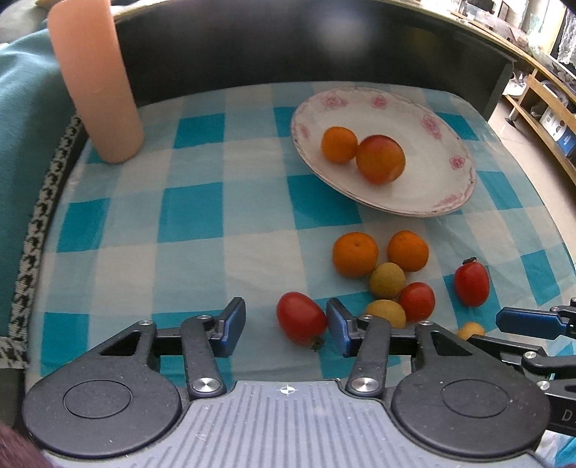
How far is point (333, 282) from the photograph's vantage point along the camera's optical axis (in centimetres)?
19.0

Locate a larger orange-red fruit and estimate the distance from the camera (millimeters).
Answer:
(381, 158), 201 millimeters

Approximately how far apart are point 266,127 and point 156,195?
0.135 meters

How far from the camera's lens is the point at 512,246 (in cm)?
20.7

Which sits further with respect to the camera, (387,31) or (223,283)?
(387,31)

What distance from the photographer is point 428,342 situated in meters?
0.079

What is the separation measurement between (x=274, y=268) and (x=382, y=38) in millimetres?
311

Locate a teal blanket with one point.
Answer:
(25, 126)

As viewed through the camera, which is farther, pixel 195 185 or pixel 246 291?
pixel 195 185

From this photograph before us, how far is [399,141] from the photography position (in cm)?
25.7

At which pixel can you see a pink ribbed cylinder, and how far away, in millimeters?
[95, 79], 153 millimeters

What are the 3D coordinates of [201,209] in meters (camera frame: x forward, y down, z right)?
(0.216, -0.029, -0.072)

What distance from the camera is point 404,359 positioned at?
0.529 ft

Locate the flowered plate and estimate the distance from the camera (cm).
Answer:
[457,162], 22.6 cm

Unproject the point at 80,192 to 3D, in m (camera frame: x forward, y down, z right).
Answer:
(0.217, -0.054, -0.216)

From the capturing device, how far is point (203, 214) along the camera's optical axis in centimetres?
21.4

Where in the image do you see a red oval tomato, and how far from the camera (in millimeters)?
(301,321), 142 millimeters

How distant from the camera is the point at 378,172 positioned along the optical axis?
0.678 ft

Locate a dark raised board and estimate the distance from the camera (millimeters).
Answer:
[288,47], 261 millimeters

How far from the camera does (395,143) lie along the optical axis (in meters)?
0.204

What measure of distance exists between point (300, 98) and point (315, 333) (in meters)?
0.276

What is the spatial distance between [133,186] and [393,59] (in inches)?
14.00

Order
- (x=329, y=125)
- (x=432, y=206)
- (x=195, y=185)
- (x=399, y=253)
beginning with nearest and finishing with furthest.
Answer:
1. (x=399, y=253)
2. (x=432, y=206)
3. (x=195, y=185)
4. (x=329, y=125)
